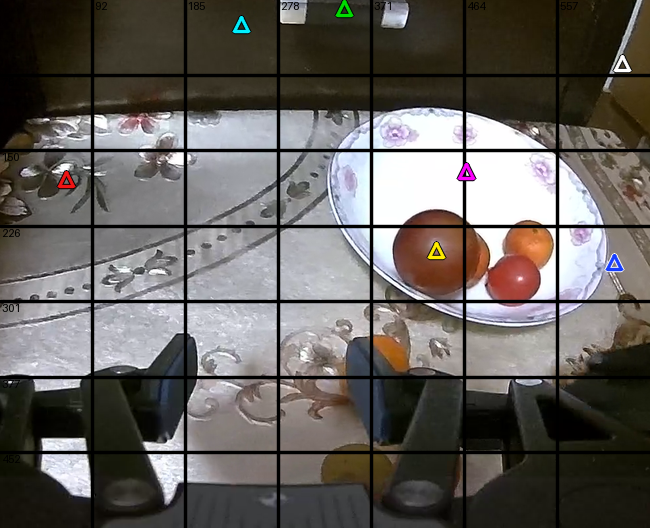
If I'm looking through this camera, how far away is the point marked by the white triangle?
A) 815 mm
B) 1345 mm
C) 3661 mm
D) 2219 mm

A

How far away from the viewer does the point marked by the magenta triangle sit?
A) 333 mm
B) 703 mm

A

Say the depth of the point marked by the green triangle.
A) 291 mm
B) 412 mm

A

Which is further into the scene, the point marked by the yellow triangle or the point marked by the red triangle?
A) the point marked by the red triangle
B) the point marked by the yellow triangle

A

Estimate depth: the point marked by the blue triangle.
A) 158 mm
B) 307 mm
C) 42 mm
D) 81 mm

B

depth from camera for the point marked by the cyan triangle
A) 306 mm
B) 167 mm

A

